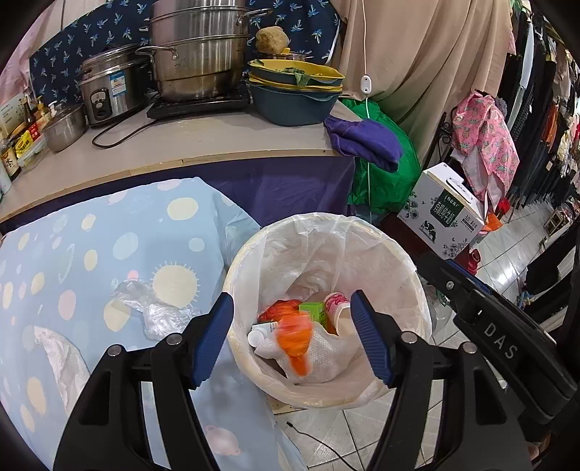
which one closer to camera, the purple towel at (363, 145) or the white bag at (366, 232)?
The white bag.
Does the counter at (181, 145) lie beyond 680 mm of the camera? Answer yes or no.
No.
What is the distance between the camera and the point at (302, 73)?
359 mm.
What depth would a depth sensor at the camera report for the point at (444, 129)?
769 mm.
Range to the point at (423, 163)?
909 mm.
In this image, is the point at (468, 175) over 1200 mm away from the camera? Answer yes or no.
No.
